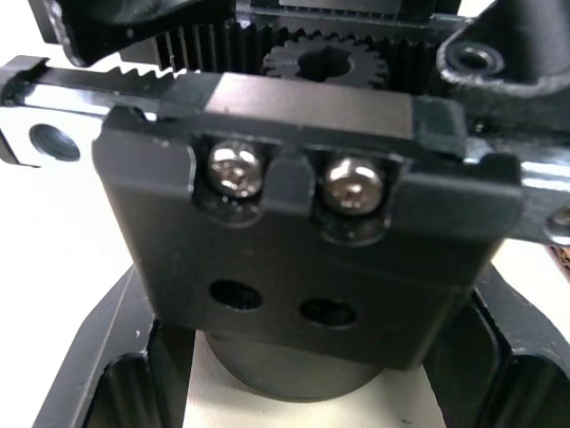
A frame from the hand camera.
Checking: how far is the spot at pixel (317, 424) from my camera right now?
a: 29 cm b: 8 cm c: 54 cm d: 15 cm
b
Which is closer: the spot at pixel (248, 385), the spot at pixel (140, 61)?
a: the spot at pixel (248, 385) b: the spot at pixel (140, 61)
b
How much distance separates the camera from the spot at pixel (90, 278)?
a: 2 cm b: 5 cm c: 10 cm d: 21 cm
c
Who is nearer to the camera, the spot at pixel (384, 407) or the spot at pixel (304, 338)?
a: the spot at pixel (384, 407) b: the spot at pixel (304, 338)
b
